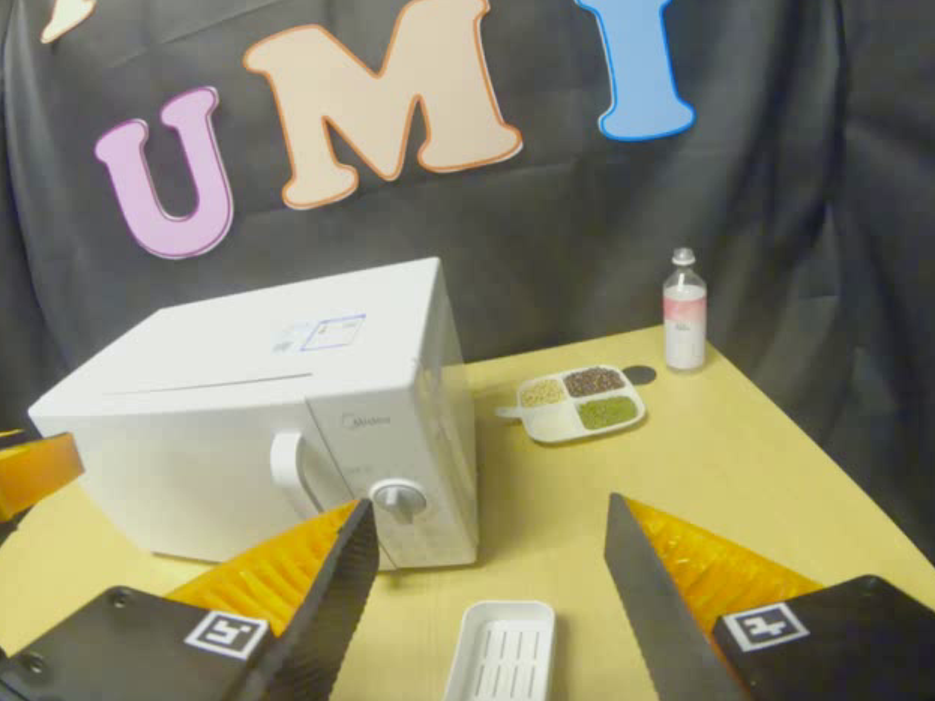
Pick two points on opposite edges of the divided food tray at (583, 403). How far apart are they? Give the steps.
True size ≈ 17.6 cm
Edge pixels: (507, 418), (636, 391)
Apparent size = sqrt((636 - 507)^2 + (418 - 391)^2) = 132 px
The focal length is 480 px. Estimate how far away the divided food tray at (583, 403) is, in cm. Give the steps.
Depth = focal length * true size / apparent size = 480 * 17.6 / 132 = 64.0 cm
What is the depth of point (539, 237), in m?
0.73
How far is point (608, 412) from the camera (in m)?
0.58
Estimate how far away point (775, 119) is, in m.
0.64
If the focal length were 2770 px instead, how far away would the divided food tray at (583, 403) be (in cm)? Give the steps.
Depth = focal length * true size / apparent size = 2770 * 17.6 / 132 = 369.3 cm
